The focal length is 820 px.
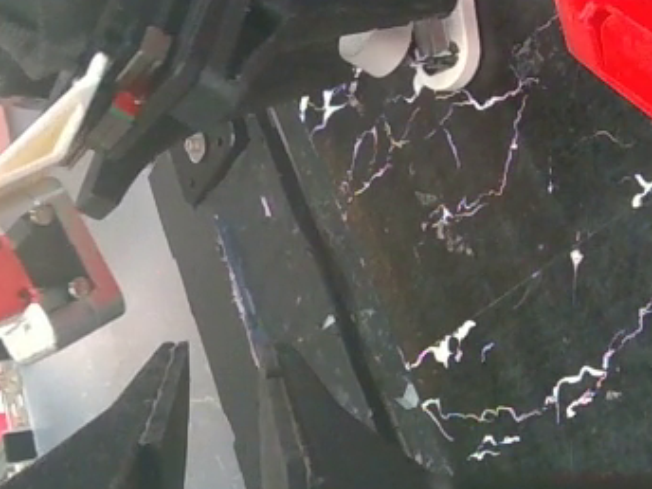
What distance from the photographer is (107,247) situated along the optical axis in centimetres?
60.9

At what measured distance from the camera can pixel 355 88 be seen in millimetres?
369

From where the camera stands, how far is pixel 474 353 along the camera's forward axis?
321mm

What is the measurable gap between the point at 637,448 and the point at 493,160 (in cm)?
10.8

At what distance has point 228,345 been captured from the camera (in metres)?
0.468

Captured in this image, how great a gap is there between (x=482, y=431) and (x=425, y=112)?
126 millimetres

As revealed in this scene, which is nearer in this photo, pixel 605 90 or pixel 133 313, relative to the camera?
pixel 605 90

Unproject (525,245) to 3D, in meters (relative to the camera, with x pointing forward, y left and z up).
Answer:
(0.299, -0.069, 0.000)

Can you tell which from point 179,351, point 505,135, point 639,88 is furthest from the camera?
point 505,135

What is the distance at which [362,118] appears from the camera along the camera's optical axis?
366 millimetres

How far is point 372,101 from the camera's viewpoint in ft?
1.182

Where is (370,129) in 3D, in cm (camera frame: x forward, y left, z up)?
(36.3, -1.8, 5.0)

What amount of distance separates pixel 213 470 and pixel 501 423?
23.1 cm

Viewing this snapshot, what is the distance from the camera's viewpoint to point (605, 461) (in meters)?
0.278

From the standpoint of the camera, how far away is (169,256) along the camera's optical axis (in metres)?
0.525

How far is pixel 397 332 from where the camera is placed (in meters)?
0.356

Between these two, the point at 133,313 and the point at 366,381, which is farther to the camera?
the point at 133,313

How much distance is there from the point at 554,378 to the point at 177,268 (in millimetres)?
283

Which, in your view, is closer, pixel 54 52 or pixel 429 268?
pixel 54 52

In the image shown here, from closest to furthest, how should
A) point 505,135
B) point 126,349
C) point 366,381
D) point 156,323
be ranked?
1. point 505,135
2. point 366,381
3. point 156,323
4. point 126,349

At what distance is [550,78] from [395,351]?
0.437ft

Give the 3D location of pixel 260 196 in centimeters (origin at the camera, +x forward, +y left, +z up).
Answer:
(44.1, 3.6, 2.6)

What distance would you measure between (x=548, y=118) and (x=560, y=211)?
0.032 meters
